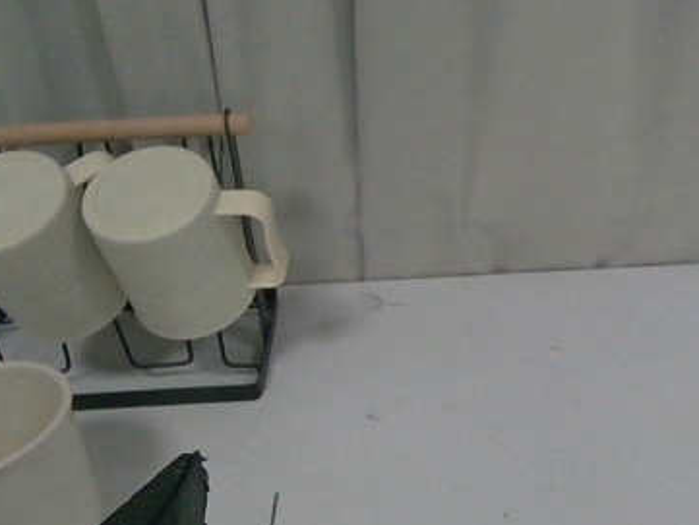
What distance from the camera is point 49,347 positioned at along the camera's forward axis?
590 millimetres

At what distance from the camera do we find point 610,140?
559mm

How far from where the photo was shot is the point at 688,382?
502 millimetres

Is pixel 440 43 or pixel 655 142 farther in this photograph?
pixel 655 142

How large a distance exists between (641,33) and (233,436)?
38.1 centimetres

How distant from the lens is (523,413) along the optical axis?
491 millimetres

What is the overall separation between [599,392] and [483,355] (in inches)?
3.45

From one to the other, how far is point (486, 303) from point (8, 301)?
1.110 ft

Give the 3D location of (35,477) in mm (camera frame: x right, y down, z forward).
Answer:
(-146, 101, 372)

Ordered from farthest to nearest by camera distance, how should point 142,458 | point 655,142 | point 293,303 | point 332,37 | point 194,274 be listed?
point 293,303, point 655,142, point 332,37, point 142,458, point 194,274

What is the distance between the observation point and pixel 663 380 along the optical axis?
507 mm

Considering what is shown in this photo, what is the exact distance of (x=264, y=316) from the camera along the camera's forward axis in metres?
0.579

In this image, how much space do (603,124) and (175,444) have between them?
0.369 meters

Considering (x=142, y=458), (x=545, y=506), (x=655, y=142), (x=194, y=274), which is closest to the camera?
(x=545, y=506)

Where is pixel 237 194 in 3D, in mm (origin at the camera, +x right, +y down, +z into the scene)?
(-62, -38, 445)

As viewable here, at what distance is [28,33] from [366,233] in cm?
27.0

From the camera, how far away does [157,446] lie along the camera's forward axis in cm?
49.5

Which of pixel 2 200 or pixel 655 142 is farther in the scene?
pixel 655 142

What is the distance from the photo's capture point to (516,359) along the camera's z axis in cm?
54.2

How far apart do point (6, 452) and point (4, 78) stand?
240 millimetres

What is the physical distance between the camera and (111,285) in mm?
490

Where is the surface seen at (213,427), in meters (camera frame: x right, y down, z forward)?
(-0.087, 0.107, 0.507)

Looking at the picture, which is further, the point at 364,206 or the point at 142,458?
the point at 364,206
